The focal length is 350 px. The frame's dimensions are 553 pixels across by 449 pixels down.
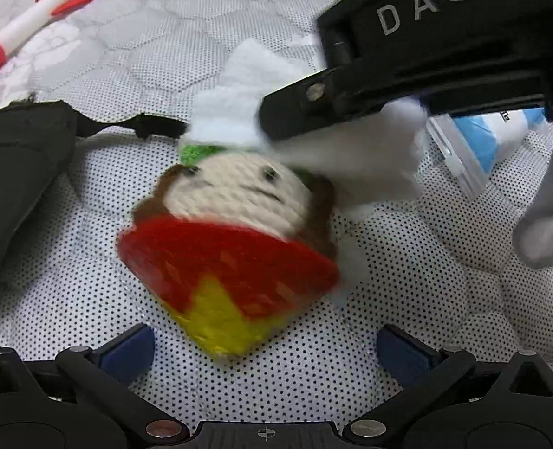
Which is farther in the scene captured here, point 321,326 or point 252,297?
point 321,326

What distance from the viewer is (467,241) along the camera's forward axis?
17.2 centimetres

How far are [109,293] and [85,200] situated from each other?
0.058 metres

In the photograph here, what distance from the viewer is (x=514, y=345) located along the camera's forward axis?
0.143 m

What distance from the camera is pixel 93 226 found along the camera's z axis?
0.535 ft

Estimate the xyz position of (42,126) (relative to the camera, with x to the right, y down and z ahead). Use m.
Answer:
(-0.132, -0.058, 0.159)

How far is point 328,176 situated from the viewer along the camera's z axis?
123mm

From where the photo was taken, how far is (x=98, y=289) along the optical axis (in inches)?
5.79

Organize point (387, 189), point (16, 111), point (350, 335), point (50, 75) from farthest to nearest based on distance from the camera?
1. point (50, 75)
2. point (16, 111)
3. point (350, 335)
4. point (387, 189)

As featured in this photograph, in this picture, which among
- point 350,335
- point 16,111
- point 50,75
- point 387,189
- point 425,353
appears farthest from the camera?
point 50,75

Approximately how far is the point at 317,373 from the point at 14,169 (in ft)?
0.602

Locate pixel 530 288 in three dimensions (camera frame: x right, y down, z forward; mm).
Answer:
(148, 34, 159)

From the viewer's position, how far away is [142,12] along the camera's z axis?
0.274 meters

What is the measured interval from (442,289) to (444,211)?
48 mm

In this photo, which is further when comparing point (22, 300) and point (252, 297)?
point (22, 300)

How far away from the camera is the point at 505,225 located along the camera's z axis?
180mm

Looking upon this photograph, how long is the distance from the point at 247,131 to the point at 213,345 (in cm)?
8.1

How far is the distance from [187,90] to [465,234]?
0.638ft

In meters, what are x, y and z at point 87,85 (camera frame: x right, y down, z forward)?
(-0.140, -0.107, 0.218)

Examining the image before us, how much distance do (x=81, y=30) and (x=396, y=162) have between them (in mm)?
319

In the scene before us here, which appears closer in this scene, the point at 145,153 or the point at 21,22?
the point at 145,153

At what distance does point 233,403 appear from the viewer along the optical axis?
129 millimetres

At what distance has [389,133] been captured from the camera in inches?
4.18
